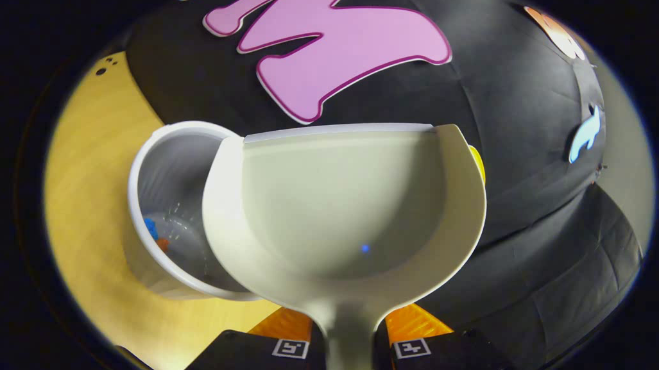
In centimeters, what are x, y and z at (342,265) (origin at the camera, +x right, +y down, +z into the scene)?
(0.8, 6.3, 13.2)

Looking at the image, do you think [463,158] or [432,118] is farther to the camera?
[432,118]

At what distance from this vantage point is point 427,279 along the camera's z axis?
0.10m

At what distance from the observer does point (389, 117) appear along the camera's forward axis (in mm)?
309

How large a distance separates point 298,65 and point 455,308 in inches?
35.18

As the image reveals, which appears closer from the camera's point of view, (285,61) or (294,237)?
(294,237)

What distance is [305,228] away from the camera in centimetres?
14.3

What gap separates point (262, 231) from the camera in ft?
0.47

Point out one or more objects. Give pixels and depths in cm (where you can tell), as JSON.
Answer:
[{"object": "dustpan", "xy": [342, 212], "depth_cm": 14.4}, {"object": "bin", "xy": [162, 219]}]

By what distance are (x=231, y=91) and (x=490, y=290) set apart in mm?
1000

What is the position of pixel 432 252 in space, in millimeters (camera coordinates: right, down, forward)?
(68, 51, 117)

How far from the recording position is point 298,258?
0.446 ft

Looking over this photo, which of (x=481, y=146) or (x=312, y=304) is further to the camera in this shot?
(x=481, y=146)

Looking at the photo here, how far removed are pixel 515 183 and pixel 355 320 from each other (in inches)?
23.13

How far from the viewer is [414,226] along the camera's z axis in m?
0.13

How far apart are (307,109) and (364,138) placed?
195 millimetres

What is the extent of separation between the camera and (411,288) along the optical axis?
9.7 cm

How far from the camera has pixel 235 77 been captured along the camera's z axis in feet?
0.95
